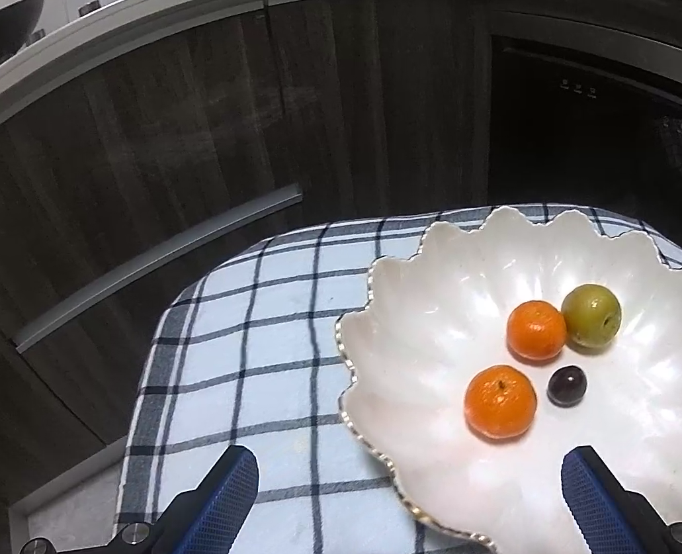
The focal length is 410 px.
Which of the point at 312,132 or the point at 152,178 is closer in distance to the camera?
the point at 152,178

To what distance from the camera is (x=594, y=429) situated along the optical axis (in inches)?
8.44

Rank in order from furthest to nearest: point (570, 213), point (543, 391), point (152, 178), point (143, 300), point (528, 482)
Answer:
point (143, 300), point (152, 178), point (570, 213), point (543, 391), point (528, 482)

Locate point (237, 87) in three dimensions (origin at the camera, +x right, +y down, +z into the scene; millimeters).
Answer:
(-163, -286, 550)

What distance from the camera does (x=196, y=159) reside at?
581 millimetres

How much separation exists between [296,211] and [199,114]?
25.0cm

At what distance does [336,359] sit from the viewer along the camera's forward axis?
1.020 feet

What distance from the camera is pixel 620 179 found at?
20.60 inches

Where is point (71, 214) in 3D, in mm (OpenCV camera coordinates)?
(-411, -110, 515)

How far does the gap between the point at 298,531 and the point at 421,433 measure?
9.8 cm

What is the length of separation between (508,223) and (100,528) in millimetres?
993

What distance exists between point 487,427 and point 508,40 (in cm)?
68.3

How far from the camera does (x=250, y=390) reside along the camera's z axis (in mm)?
298

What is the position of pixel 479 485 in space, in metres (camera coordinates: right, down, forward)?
(0.078, 0.120, 0.203)

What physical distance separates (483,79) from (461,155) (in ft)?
0.58

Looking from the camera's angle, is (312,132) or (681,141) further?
(312,132)

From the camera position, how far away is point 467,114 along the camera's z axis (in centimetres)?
76.5

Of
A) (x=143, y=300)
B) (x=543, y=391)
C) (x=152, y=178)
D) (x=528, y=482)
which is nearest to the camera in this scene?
(x=528, y=482)

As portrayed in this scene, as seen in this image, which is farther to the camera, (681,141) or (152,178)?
(152,178)

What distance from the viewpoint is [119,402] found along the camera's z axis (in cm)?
70.7

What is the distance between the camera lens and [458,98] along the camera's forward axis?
0.73 meters

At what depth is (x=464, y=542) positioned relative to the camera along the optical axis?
0.19 metres

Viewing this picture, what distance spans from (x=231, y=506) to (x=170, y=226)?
599 mm
